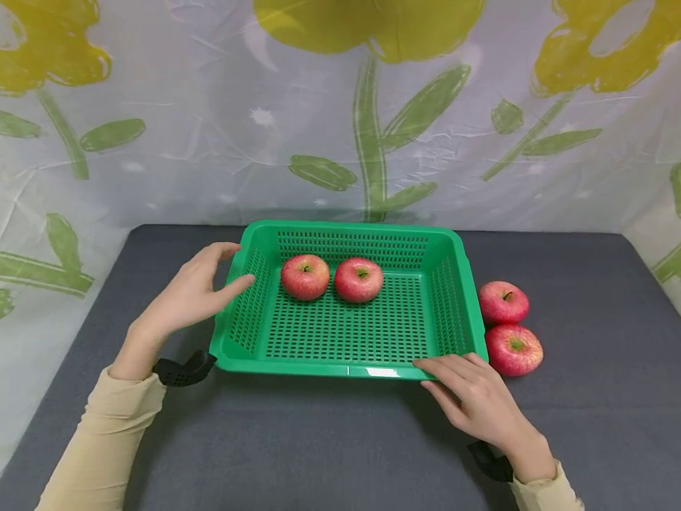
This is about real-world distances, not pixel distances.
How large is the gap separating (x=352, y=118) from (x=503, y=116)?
0.652 ft

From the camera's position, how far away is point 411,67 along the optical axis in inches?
14.85

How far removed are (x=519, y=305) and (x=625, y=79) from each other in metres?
0.345

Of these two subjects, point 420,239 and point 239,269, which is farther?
point 420,239

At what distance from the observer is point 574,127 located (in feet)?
1.523

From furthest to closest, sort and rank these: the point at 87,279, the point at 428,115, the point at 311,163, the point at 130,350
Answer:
the point at 87,279 > the point at 311,163 > the point at 428,115 > the point at 130,350

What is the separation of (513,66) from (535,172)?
0.697ft

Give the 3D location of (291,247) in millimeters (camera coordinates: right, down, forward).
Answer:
(-83, -15, 586)

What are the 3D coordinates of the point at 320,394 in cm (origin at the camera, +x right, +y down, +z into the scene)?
(-2.9, 22.4, 49.7)

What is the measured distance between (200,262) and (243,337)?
6.17 inches

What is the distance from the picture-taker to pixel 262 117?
1.419ft

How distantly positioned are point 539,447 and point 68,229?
693 millimetres

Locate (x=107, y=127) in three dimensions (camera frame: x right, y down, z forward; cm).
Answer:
(-29.6, -18.0, 43.9)

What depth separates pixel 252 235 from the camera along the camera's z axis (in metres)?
0.544

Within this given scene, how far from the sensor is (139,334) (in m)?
0.334

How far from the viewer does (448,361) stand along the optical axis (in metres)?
0.401

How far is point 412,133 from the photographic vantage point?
476 millimetres

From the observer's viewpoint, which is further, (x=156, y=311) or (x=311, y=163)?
(x=311, y=163)

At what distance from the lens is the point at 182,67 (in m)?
0.367

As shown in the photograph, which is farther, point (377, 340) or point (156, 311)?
point (377, 340)

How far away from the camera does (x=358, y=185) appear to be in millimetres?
567

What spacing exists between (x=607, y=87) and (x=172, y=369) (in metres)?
0.623

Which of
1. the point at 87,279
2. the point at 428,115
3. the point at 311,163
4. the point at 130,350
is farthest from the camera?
the point at 87,279
